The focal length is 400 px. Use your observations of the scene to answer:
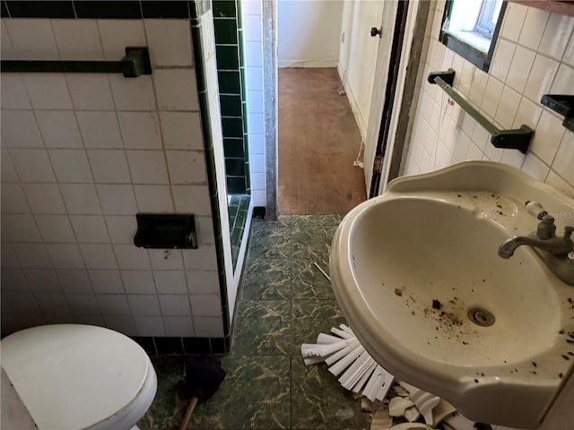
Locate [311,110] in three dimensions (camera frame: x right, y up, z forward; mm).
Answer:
(253, 1072, 4102)

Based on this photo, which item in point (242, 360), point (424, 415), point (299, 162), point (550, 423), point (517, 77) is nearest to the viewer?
point (550, 423)

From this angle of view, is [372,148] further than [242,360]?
Yes

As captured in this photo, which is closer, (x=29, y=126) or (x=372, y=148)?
(x=29, y=126)

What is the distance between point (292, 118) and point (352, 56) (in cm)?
104

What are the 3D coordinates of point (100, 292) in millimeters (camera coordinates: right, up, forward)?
(-678, -281, 1450)

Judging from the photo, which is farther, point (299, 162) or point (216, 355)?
point (299, 162)

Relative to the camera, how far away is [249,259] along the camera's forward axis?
83.4 inches

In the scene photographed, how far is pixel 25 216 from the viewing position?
1.29m

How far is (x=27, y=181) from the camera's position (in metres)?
1.22

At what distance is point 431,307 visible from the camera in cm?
95

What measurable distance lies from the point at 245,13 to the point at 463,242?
1.48m

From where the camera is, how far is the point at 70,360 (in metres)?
1.12

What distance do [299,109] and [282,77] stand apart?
1.19m

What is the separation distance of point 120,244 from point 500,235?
1.13m

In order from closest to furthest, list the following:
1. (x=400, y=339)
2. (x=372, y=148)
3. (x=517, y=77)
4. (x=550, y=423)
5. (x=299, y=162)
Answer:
(x=550, y=423), (x=400, y=339), (x=517, y=77), (x=372, y=148), (x=299, y=162)

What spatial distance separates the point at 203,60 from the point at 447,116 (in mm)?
973

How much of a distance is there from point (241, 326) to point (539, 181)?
1257mm

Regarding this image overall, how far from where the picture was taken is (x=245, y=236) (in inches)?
82.1

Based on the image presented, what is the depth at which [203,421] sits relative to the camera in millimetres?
1387

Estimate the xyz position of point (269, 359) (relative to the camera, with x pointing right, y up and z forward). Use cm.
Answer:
(-7, -58, 160)

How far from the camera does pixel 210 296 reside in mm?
1454

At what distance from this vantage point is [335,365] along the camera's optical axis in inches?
60.7
